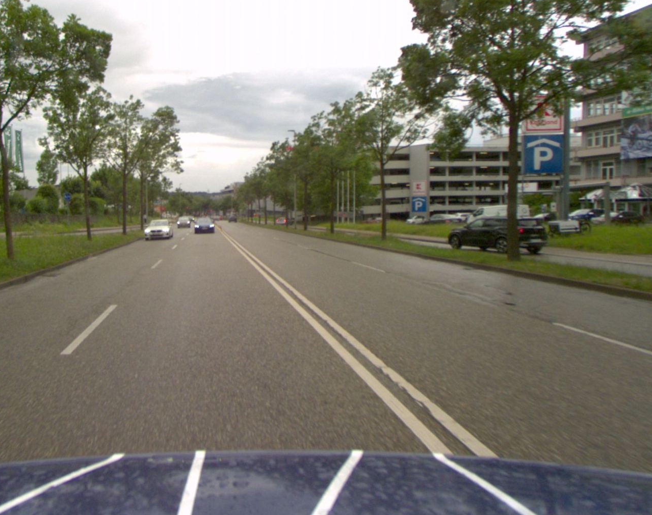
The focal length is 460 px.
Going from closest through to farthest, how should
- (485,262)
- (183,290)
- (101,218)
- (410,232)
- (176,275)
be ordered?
(183,290)
(176,275)
(485,262)
(410,232)
(101,218)

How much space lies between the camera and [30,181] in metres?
33.5

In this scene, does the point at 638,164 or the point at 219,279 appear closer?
the point at 219,279

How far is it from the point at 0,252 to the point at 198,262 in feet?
21.9

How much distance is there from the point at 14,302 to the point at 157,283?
11.1ft

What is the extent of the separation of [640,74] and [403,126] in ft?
49.4

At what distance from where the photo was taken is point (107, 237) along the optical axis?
24.2 meters

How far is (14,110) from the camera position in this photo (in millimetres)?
12441

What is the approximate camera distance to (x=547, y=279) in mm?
13302

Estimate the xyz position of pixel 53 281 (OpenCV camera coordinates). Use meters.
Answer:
(-7.45, 0.74, 11.38)

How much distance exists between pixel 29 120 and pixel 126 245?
44.5ft

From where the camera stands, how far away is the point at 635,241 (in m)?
23.7

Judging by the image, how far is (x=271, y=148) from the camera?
142ft

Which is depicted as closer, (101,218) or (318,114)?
(318,114)

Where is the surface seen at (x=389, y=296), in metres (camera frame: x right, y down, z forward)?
(1.11, 0.76, 10.25)

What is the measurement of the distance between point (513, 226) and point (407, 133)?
1075cm

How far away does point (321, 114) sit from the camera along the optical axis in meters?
34.1

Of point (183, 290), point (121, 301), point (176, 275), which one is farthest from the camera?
point (176, 275)

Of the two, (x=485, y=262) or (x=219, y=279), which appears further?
(x=485, y=262)

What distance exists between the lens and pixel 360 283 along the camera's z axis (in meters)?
11.8

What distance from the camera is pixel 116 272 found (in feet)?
43.4

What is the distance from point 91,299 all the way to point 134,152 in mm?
27190

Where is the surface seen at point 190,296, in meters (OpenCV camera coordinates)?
(-2.84, 0.82, 9.26)
